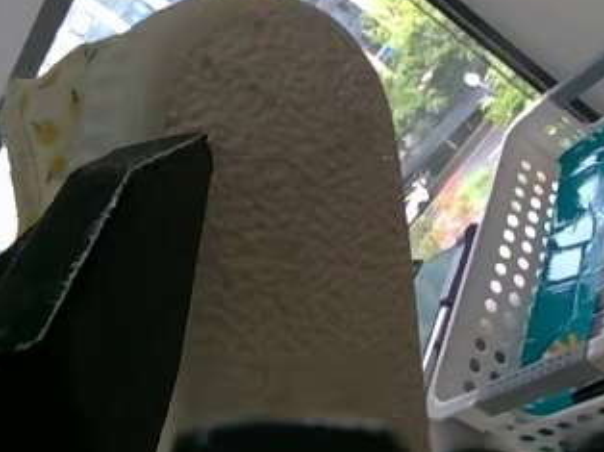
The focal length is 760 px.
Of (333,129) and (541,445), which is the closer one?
(333,129)

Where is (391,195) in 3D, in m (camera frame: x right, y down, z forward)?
(0.015, -0.005, 0.130)

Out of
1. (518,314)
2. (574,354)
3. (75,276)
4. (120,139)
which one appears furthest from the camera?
(518,314)

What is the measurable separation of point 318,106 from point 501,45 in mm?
821

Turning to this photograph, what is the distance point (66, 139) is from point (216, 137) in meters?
0.027

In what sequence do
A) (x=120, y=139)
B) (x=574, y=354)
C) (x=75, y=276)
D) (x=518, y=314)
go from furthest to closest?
1. (x=518, y=314)
2. (x=574, y=354)
3. (x=120, y=139)
4. (x=75, y=276)

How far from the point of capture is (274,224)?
0.115 metres

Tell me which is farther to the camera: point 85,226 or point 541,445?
point 541,445

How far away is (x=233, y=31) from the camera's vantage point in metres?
0.115

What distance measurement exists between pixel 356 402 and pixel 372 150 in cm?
4.0

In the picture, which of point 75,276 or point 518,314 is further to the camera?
point 518,314

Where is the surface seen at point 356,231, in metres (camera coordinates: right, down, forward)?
(0.009, 0.001, 0.124)

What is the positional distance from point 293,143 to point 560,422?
33.2 centimetres

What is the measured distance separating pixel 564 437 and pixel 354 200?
33.4 centimetres

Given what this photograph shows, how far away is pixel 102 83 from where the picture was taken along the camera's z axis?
11.7cm

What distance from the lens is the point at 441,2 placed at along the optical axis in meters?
0.889

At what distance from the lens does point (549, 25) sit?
32.81 inches

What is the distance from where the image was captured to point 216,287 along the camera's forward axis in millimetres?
110

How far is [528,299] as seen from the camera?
49.3 centimetres

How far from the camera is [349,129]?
124mm

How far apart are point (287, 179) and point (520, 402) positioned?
31.0 cm

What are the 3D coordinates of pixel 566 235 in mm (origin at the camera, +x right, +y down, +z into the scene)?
(178, 7, 503)

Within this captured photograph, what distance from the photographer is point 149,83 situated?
11.0cm
